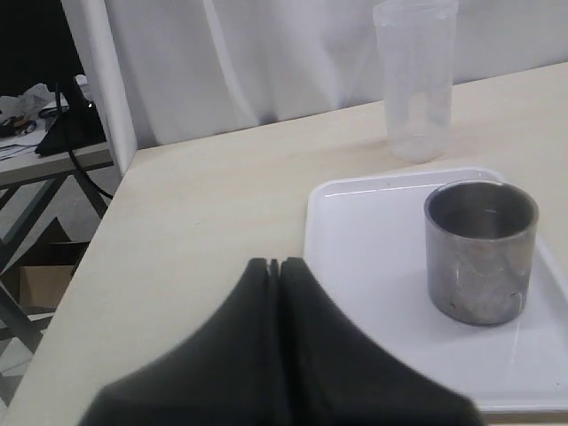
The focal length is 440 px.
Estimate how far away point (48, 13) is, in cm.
69.5
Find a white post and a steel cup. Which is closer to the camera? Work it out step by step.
White post: pixel (103, 79), depth ≈ 59.6 cm
Steel cup: pixel (481, 252), depth ≈ 27.5 cm
Comparison: 27.5 < 59.6
Closer to the camera: steel cup
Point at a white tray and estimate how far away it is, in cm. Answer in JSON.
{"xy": [363, 239], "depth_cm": 40.9}
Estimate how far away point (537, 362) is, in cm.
28.0
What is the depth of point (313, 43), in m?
0.617
